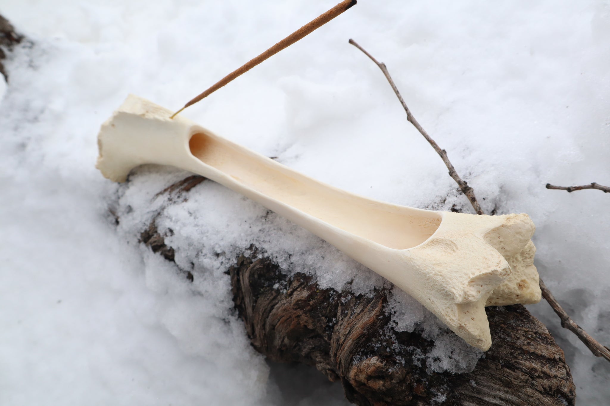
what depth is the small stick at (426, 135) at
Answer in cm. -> Around 20.6 centimetres.
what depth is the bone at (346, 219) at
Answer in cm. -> Around 20.2 centimetres.
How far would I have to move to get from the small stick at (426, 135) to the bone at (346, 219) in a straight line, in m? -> It comes to 0.057 metres.
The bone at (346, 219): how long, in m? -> Estimated 0.208 metres.
